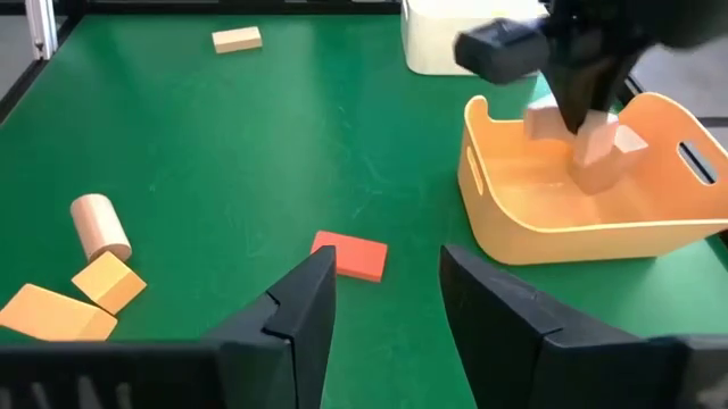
(1) From the camera's viewpoint, should the pale tan round block at pixel 97,223 be moved left or right to close the sideways gap to the red block at pixel 360,253?
Solution: right
(2) If objects are stored in an array ordered by image column, with index 0 at the left, which gets index 0: the yellow-orange block at pixel 107,280 or the red block at pixel 360,253?
Solution: the yellow-orange block
(3) Could the gripper sweep through the whole left half of the photo and hit the yellow-orange block at pixel 107,280?
Solution: yes
